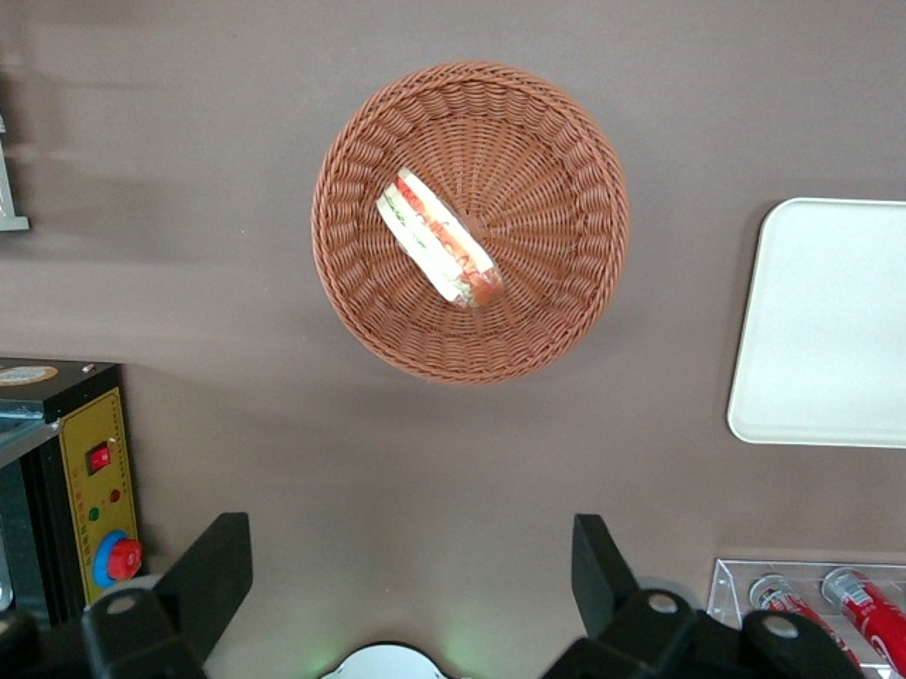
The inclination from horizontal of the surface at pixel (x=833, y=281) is 0 degrees.
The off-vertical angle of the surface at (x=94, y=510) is 1 degree.
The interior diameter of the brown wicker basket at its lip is 27.2 cm.
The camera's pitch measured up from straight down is 15 degrees.
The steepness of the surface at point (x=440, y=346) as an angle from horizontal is 52 degrees.
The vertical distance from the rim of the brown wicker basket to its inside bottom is 4.4 cm.
